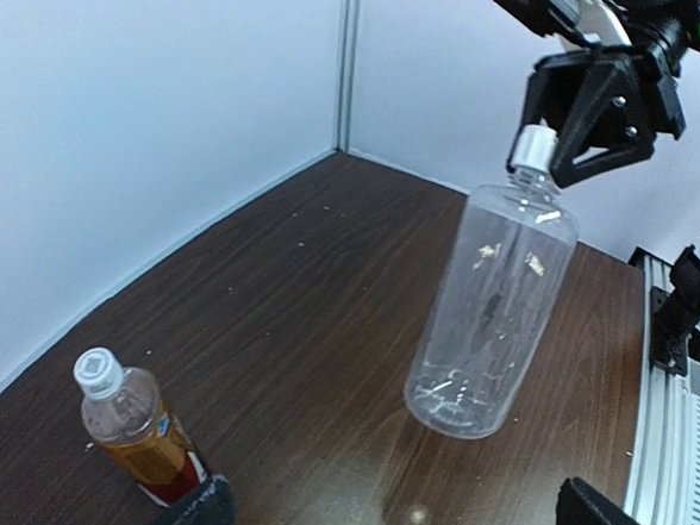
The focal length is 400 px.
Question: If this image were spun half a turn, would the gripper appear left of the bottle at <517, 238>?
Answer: no

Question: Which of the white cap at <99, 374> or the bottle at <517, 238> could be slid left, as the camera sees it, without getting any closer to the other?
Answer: the white cap

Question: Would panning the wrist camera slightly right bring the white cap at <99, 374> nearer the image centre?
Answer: no

